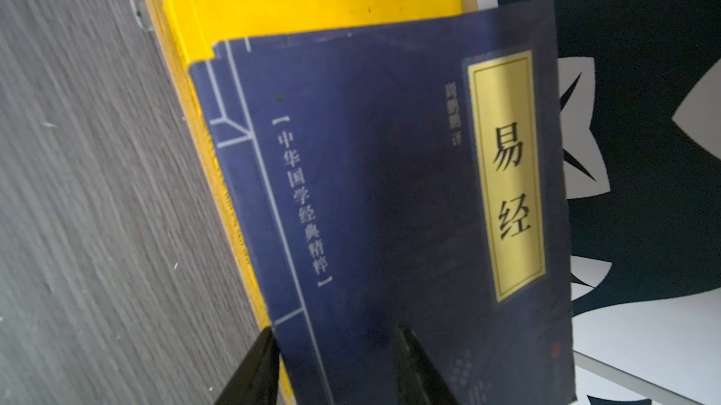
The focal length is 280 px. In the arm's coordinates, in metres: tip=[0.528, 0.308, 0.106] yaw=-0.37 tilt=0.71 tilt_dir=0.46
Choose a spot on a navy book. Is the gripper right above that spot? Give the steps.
Navy book: at (370, 185)
Spot straight below the gripper: (336, 339)
Offset right in the picture: about 0.009 m
Offset up in the picture: about 0.049 m
Picture right, in the arm's axes = (cos(yaw), sin(yaw)) = (cos(-0.37), sin(-0.37)) = (0.932, -0.362)
Picture up, in the arm's axes = (-sin(yaw), cos(yaw)) = (0.362, 0.932)
Move = offset right * picture right + offset up * picture up = 0.009 * (0.932, -0.362) + 0.049 * (0.362, 0.932) = (0.026, 0.042) m
Target = tip + move = (0.528, 0.308) + (0.026, 0.042) = (0.554, 0.350) m
Length of the move = sqrt(0.026^2 + 0.042^2) = 0.049 m
Lined up (within 0.02 m)? 0.049 >= 0.02, so no
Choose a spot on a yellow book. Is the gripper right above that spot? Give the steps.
Yellow book: at (325, 6)
Spot straight below the gripper: (336, 339)
Offset right in the picture: about 0.008 m (measured parallel to the ground, though from here the point appears left of the landing spot)
Offset up in the picture: about 0.120 m
Picture right, in the arm's axes = (cos(yaw), sin(yaw)) = (cos(-0.37), sin(-0.37)) = (0.932, -0.362)
Picture up, in the arm's axes = (-sin(yaw), cos(yaw)) = (0.362, 0.932)
Move = offset right * picture right + offset up * picture up = 0.008 * (0.932, -0.362) + 0.120 * (0.362, 0.932) = (0.051, 0.109) m
Target = tip + move = (0.528, 0.308) + (0.051, 0.109) = (0.579, 0.417) m
Length of the move = sqrt(0.051^2 + 0.109^2) = 0.120 m
Lined up (within 0.02 m)? 0.120 >= 0.02, so no
